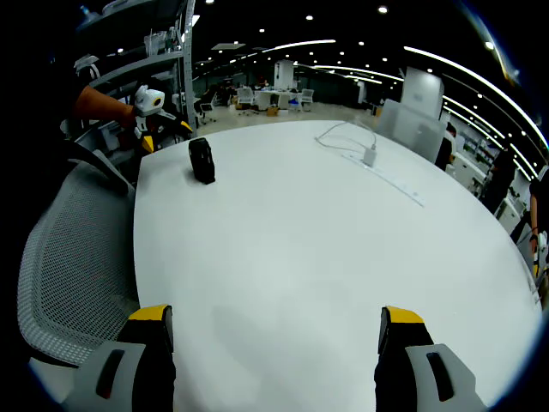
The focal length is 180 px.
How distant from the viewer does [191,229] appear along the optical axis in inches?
10.25

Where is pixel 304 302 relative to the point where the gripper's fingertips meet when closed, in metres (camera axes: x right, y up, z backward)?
(0.027, -0.032, -0.061)

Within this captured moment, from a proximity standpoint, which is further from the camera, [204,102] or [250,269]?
[204,102]

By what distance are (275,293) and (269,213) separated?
13.5cm

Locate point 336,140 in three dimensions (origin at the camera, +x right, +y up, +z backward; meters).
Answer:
(0.205, 0.269, -0.558)

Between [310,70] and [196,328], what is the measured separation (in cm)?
637.5

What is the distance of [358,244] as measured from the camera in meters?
0.25

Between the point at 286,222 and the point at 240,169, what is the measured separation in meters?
0.18

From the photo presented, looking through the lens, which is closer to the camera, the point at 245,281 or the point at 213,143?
the point at 245,281

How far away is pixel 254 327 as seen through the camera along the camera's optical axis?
0.16 m

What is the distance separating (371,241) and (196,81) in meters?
6.00

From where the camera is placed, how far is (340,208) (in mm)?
304

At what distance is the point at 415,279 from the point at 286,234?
21.0cm

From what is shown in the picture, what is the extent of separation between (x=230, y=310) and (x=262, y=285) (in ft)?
0.16

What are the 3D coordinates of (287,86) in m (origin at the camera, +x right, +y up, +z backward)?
(0.343, 4.186, -4.614)

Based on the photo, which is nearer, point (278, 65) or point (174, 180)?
point (174, 180)

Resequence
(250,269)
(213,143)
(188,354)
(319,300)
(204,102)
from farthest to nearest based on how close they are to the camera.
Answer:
(204,102)
(213,143)
(250,269)
(319,300)
(188,354)

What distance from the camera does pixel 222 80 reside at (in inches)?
161.85

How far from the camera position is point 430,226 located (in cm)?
27.9

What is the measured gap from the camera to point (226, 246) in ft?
0.79

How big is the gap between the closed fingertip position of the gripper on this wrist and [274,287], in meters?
0.08

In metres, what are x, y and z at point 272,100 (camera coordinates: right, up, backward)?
(-0.120, 3.107, -4.055)

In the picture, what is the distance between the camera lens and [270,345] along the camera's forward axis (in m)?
0.15

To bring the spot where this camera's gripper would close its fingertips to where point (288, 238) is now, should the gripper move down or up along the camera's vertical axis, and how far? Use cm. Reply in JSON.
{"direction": "up", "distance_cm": 3.5}

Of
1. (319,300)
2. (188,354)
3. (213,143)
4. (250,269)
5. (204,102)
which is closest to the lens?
(188,354)

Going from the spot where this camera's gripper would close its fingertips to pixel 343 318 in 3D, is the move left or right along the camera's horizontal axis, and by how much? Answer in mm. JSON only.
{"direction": "right", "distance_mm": 70}

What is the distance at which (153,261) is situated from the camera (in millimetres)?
212
